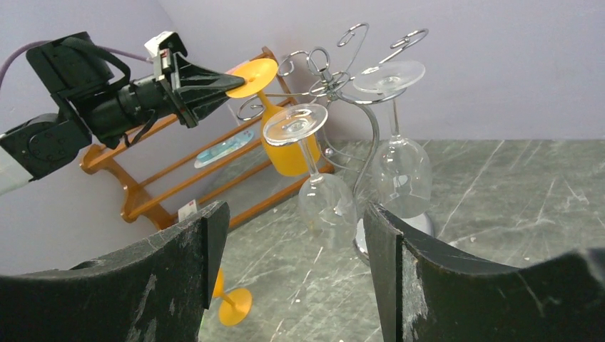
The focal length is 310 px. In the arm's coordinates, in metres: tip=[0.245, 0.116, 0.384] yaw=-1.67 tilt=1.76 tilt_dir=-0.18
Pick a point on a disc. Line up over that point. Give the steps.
Disc: at (257, 71)
Spot straight below the gripper: below the picture
Offset right in the picture ~ -0.072 m
Offset up in the picture ~ 0.286 m
Picture right, in the arm's axes = (cos(yaw), sin(yaw)) = (cos(-1.67), sin(-1.67)) = (-0.099, -0.995)
Picture up, in the arm's axes = (-sin(yaw), cos(yaw)) = (0.995, -0.099)
Move = offset right * picture right + offset up * picture up = -0.072 * (-0.099, -0.995) + 0.286 * (0.995, -0.099) = (0.292, 0.043) m
Goal = tip + move = (0.245, 0.116) + (0.292, 0.043) = (0.537, 0.159) m
Length of the move = sqrt(0.292**2 + 0.043**2) = 0.295 m
Lined up before moving (within 0.02 m)? 0.295 >= 0.02, so no
